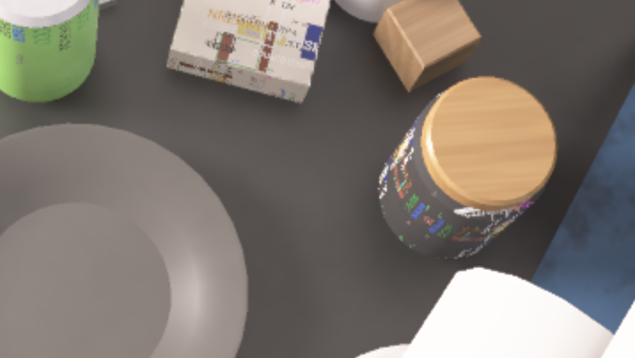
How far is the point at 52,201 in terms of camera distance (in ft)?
2.738

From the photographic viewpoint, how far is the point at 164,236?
83.8 cm

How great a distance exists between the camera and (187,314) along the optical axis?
0.826m

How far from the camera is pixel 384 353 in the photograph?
0.811m

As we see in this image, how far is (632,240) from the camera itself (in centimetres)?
89.2

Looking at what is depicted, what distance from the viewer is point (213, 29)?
2.796 ft

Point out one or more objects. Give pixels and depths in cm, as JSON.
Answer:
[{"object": "plate", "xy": [71, 296], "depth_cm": 82.2}, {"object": "box", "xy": [250, 22], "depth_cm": 85.7}]

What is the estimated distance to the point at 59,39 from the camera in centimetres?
76.6
